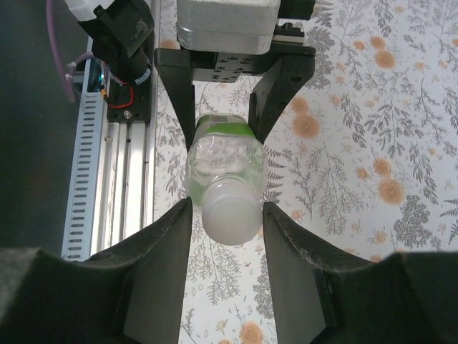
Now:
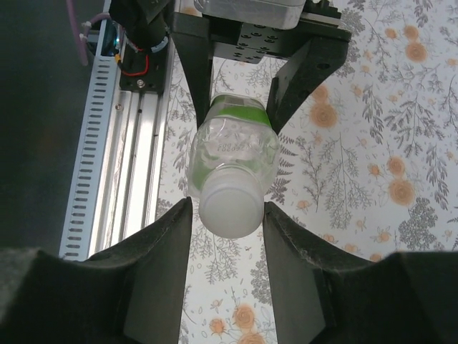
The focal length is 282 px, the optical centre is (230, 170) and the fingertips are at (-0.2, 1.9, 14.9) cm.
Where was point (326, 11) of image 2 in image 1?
[291, 31]
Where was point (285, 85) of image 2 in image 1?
[263, 99]
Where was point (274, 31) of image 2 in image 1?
[248, 55]
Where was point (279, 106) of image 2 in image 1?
[260, 119]
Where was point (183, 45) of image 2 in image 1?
[168, 76]
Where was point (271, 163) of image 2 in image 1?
[261, 170]
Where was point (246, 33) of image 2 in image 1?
[223, 58]
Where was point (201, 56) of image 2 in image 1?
[185, 84]
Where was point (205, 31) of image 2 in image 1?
[187, 62]
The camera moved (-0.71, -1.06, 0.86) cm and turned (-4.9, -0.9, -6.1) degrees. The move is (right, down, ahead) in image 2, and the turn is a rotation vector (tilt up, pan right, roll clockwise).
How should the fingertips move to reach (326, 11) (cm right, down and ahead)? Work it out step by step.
In image 1: (291, 31)
Lens distortion: too large to triangulate
Depth ≈ 15.5 cm
Right of the camera ≈ 5.3 cm
Down from the camera ≈ -8.9 cm
Offset = (right, down, depth) - fingertips = (5.3, -8.9, 15.5) - (-0.2, 1.9, 14.9) = (5.5, -10.8, 0.6) cm
Is that point where the fingertips would close? no
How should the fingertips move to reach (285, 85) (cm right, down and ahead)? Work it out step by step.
In image 1: (263, 99)
Lens distortion: small
Corrected for the turn = (263, 99) rotated by (4.9, 0.9, 6.1) degrees = (277, 77)
Disparity in x = 277 - 285 = -8 px, too small to triangulate
Depth ≈ 19.6 cm
Right of the camera = (x - centre x) · depth / focal length = (285 - 230) · 19.6 / 282 = 3.8 cm
Down from the camera = (y - centre y) · depth / focal length = (85 - 170) · 19.6 / 282 = -5.9 cm
Offset = (right, down, depth) - fingertips = (3.8, -5.9, 19.6) - (-0.2, 1.9, 14.9) = (4.0, -7.8, 4.7) cm
Is that point where the fingertips would close? no
